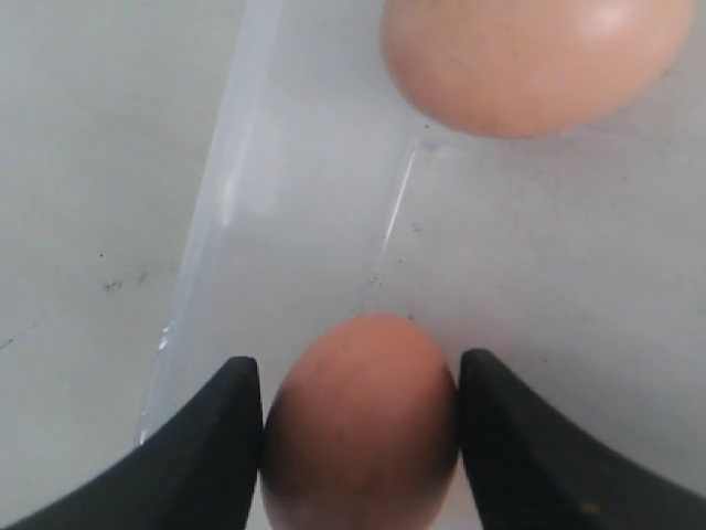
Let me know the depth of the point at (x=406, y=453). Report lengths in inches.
3.9 inches
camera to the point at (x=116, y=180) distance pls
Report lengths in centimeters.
25.6 centimeters
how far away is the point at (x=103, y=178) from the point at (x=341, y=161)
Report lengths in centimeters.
14.9 centimeters
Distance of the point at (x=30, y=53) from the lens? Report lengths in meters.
0.331 meters
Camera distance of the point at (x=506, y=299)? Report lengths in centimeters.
13.3 centimeters
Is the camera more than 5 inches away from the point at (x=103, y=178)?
yes
